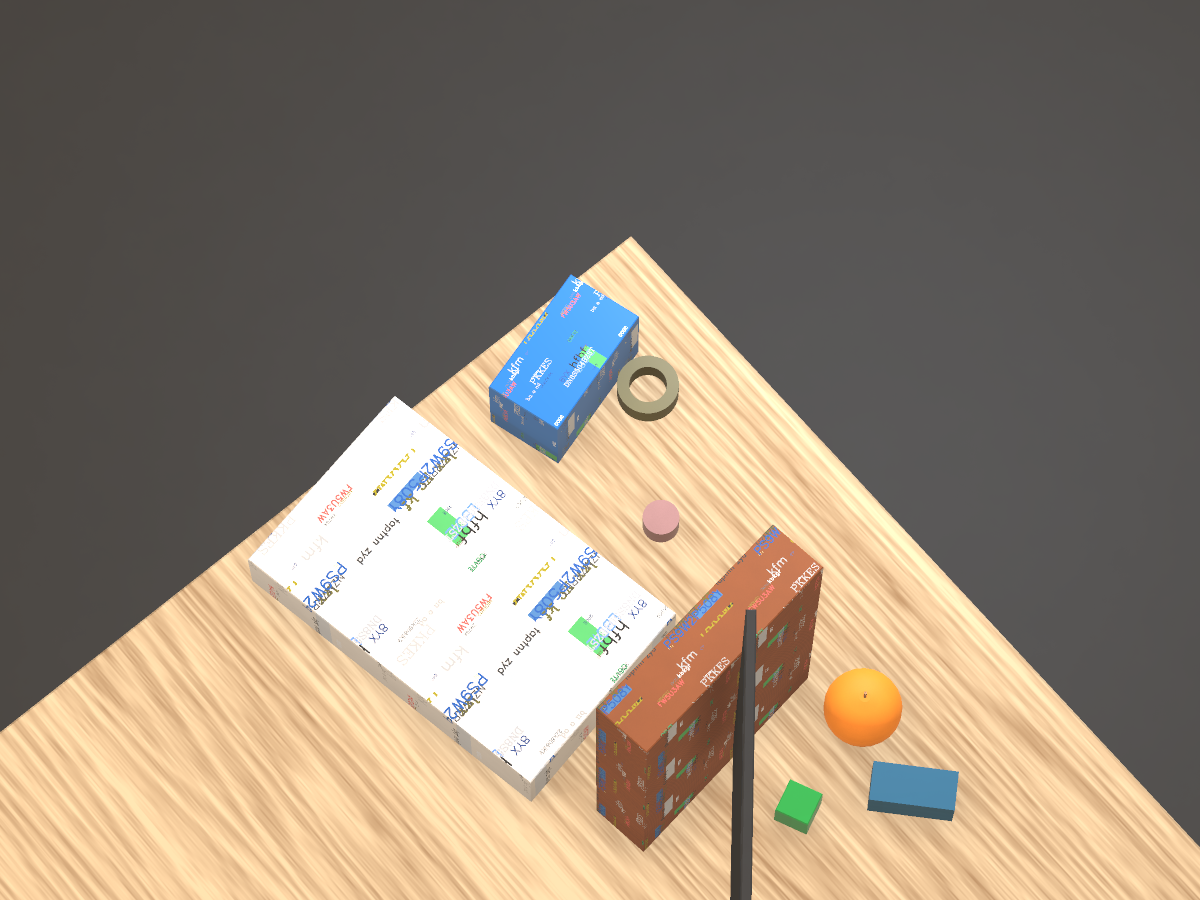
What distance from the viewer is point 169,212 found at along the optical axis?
459.6 centimetres

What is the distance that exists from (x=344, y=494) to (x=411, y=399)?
31.79 inches

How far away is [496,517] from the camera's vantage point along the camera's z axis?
3714 mm

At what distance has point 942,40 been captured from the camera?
4.66m

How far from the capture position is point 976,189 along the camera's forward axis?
4605 millimetres

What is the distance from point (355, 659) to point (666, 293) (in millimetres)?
422

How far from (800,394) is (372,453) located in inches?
34.84

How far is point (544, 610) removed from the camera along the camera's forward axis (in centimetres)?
368.6

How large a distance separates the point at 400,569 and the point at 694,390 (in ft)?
1.01

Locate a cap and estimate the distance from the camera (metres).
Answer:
[660, 521], 3.750 metres

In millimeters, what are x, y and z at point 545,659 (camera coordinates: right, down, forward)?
(-45, 171, 3671)

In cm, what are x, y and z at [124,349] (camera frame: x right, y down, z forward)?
(-48.1, -10.2, 454.3)

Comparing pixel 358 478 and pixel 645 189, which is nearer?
pixel 358 478

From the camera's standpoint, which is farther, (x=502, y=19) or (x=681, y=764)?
(x=502, y=19)

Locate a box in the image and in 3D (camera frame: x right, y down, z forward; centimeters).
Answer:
[564,368], at (-3.0, -6.8, 373.3)

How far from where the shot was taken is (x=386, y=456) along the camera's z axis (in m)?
3.73

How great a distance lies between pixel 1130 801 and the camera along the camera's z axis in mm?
3685

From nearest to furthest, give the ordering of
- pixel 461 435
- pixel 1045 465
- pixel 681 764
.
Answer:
1. pixel 681 764
2. pixel 461 435
3. pixel 1045 465

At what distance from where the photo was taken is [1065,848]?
367.1cm
